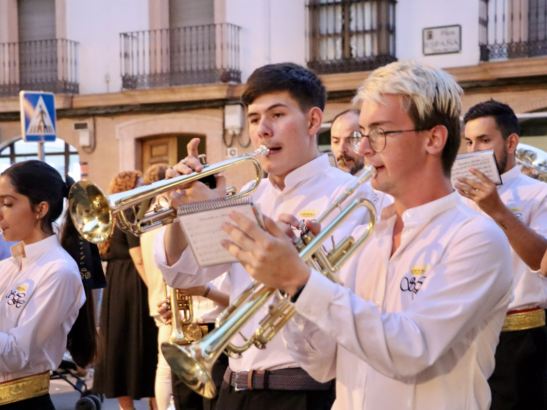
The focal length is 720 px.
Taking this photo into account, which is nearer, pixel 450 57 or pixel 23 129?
pixel 23 129

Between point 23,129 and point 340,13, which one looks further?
point 340,13

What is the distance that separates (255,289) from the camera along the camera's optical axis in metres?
2.16

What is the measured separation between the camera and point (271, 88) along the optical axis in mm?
2985

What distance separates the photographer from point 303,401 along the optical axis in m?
2.69

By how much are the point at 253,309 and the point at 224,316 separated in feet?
0.74

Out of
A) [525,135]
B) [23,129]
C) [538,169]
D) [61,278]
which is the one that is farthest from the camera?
[525,135]

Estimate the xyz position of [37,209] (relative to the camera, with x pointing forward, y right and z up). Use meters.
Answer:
(3.59, -1.17, -0.02)

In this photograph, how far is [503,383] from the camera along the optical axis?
3.92 meters

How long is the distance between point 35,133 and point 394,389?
6.74 metres

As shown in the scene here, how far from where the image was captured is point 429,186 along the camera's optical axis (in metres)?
2.21

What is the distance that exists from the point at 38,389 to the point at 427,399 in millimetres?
2053

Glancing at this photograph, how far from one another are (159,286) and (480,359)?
11.7 feet

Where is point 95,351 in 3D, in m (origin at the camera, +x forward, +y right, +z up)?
(3.75, -0.92, -0.76)

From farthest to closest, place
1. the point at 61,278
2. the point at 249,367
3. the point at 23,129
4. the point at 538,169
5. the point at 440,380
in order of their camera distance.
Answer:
the point at 23,129
the point at 538,169
the point at 61,278
the point at 249,367
the point at 440,380

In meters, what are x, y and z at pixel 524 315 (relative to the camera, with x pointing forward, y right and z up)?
(4.00, 1.40, -0.62)

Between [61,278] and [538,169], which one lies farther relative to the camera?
[538,169]

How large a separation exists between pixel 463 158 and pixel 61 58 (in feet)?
41.1

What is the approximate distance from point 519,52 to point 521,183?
828 centimetres

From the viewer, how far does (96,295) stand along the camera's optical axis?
4.83m

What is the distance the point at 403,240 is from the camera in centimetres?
217

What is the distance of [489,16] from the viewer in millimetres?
12037

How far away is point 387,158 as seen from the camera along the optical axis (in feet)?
7.17
